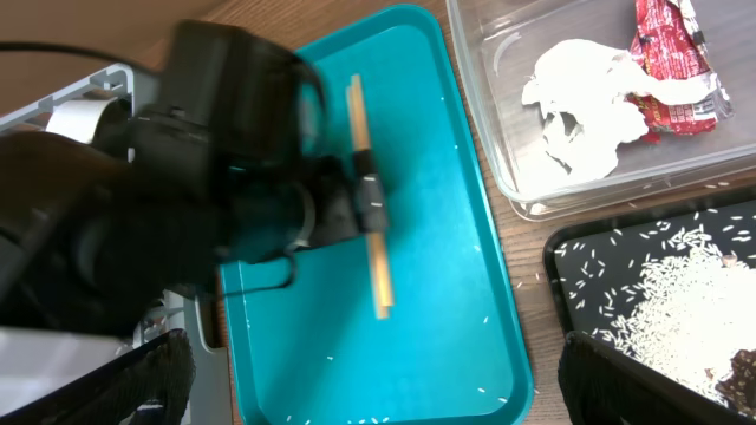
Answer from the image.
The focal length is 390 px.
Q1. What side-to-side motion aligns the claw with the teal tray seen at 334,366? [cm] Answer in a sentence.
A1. The side offset from the fingertips to the teal tray seen at 334,366 works out to 4.2 cm left.

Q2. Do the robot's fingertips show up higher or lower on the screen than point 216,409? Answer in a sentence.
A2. In the picture, the robot's fingertips appear higher than point 216,409.

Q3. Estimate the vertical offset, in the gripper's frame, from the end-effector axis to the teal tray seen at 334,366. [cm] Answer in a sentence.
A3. The gripper's vertical error to the teal tray seen at 334,366, expressed in its own frame, is 23.2 cm down.

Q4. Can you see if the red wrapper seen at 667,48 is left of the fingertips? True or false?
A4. False

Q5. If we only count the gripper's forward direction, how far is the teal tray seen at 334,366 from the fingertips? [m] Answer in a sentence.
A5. For the fingertips to be even with the teal tray seen at 334,366, the arm must advance 0.214 m.

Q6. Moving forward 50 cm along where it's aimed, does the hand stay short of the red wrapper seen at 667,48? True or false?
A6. False

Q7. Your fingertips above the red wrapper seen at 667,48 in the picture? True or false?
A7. False.

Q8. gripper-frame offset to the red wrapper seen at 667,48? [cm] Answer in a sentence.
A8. Using the gripper's own axes, the move from the fingertips to the red wrapper seen at 667,48 is 21.4 cm right, 6.4 cm up and 23.3 cm forward.

